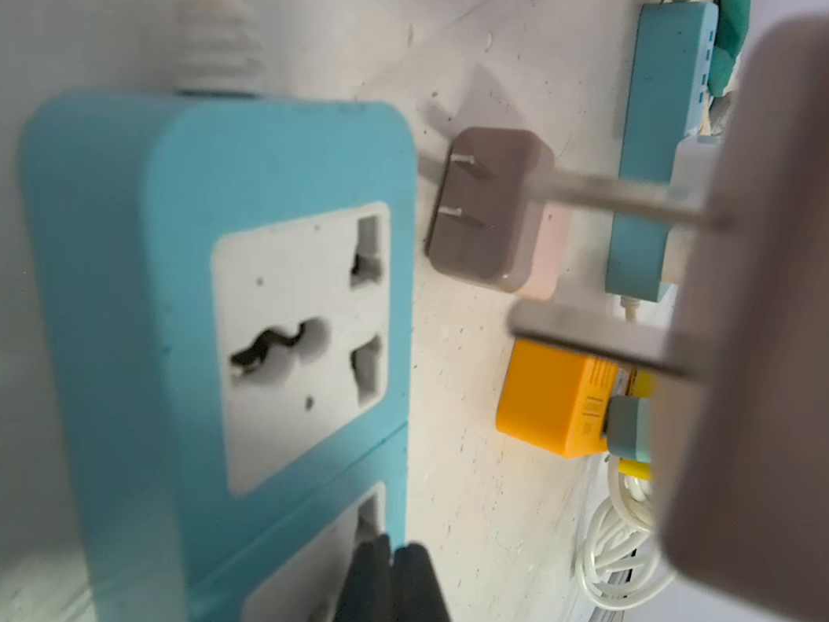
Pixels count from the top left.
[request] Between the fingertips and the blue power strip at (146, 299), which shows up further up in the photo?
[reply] the blue power strip at (146, 299)
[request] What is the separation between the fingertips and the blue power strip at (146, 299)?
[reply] 6.7 cm
